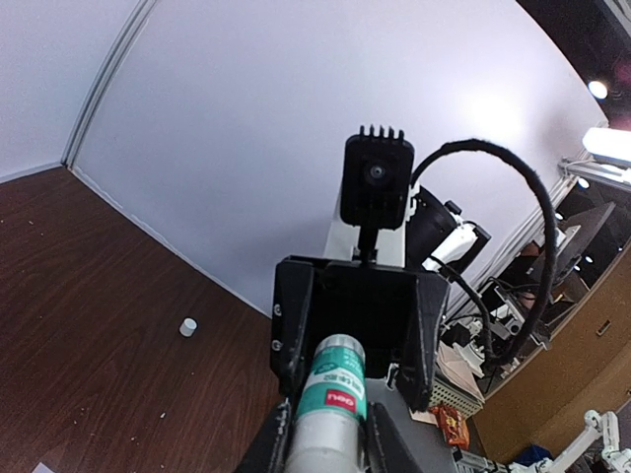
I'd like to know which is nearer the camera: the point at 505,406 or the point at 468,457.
The point at 468,457
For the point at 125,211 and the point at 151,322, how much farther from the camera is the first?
Roughly 0.221 m
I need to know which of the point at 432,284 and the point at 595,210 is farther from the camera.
The point at 595,210
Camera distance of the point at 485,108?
Roughly 0.622 m
